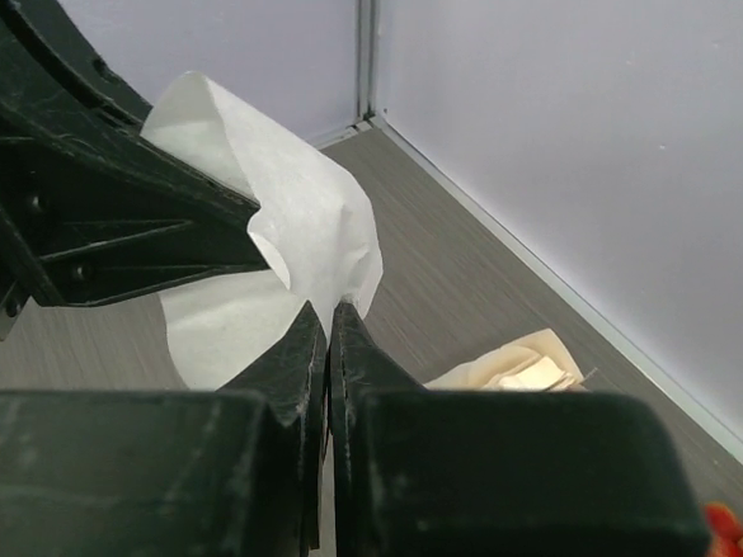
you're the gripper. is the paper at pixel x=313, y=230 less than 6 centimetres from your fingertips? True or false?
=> true
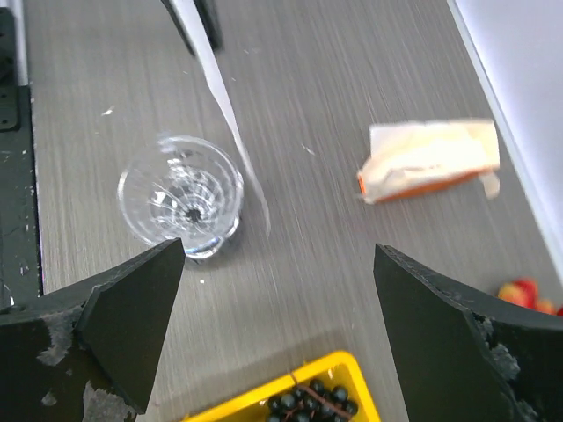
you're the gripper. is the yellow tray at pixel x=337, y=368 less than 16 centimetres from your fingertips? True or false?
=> false
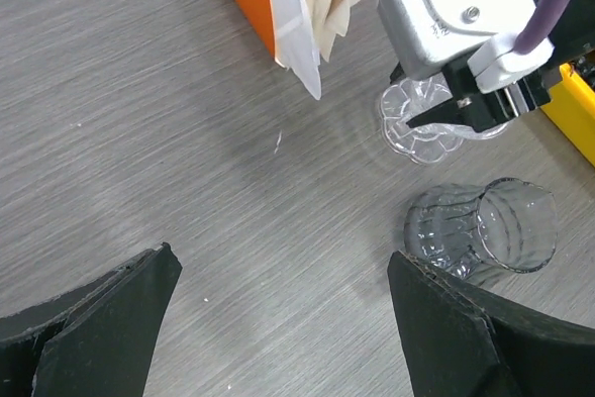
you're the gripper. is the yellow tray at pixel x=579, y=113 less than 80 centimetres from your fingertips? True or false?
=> true
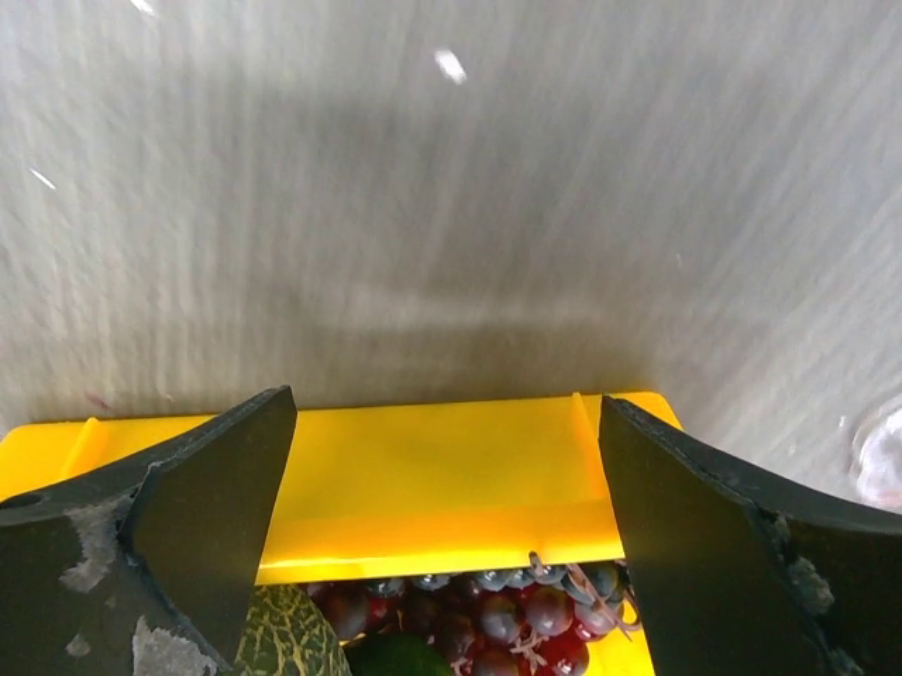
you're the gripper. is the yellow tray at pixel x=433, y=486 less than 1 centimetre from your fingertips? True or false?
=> false
